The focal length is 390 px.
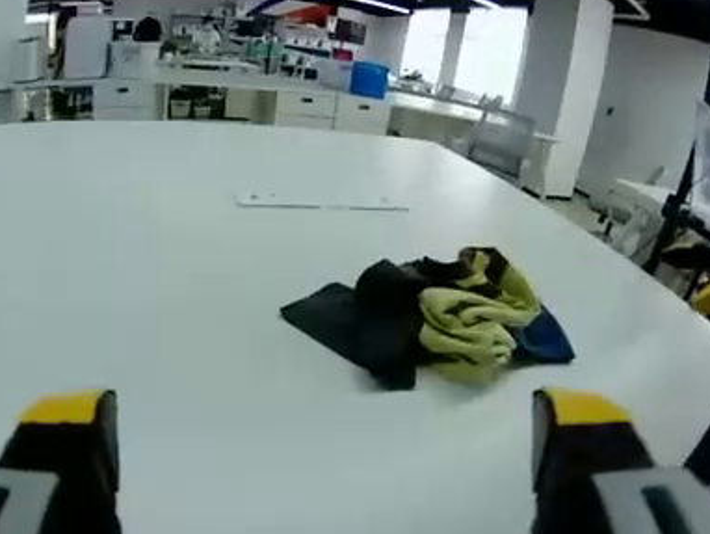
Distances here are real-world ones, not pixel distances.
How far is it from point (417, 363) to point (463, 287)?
8.1cm

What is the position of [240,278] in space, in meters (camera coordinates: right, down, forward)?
(-0.121, 0.013, 0.405)

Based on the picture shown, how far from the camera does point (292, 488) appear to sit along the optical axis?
215mm

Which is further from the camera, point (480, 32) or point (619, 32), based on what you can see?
point (480, 32)

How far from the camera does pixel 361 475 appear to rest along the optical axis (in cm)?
23.3

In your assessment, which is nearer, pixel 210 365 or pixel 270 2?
pixel 210 365

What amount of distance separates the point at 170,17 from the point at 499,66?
5.042 m

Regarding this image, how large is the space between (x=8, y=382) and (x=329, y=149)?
857 mm

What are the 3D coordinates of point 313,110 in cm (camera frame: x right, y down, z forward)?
(-26.3, -101.1, 239.1)

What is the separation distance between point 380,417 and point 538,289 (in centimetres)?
33.2

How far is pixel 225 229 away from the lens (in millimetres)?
494

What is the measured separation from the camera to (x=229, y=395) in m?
0.270

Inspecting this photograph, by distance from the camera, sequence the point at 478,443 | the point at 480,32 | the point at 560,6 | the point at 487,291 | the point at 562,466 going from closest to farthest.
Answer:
the point at 562,466
the point at 478,443
the point at 487,291
the point at 560,6
the point at 480,32

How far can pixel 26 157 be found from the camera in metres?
0.589

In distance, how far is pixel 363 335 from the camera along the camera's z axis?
34.2cm

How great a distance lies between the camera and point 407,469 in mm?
243

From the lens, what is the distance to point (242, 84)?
7.429 ft

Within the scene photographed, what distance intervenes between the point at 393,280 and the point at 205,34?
238.26 inches

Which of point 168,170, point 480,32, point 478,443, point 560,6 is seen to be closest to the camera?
point 478,443

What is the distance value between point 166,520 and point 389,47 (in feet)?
21.592

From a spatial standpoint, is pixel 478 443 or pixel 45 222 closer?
pixel 478 443

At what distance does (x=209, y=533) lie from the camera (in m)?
0.173

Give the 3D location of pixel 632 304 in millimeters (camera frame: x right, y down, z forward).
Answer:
(444, 69, 507)
